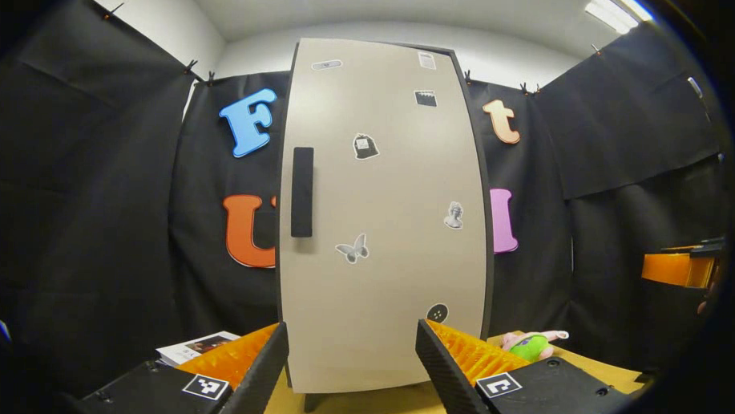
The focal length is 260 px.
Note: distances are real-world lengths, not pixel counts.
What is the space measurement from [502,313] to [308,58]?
49.12 inches

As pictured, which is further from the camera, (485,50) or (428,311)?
(485,50)

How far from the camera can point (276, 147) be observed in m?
0.94

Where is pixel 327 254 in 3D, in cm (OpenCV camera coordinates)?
(-6.1, 8.3, 38.4)

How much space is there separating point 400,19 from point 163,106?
1831 millimetres

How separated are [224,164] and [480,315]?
101.6 centimetres

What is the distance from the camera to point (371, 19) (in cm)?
159.2

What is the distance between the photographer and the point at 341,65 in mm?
457

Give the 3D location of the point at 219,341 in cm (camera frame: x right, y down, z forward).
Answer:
(-39.8, 41.4, 52.0)

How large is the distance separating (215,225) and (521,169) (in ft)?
4.26

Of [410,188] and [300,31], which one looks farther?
[300,31]

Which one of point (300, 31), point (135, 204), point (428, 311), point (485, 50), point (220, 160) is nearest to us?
point (428, 311)

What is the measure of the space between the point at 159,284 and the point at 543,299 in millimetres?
1573

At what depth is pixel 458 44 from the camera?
1.38m

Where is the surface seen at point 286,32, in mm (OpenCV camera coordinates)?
(-684, -1742, 1673)

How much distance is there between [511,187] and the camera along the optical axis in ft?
3.25

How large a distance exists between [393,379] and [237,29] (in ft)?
9.28

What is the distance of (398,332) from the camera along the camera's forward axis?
0.38m

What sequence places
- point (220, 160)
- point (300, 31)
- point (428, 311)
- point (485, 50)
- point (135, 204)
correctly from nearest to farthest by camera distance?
point (428, 311), point (135, 204), point (220, 160), point (485, 50), point (300, 31)

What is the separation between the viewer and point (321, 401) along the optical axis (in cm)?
43.6

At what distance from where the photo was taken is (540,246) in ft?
3.08

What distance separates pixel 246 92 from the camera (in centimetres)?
101.2

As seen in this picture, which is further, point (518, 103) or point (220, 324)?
point (518, 103)
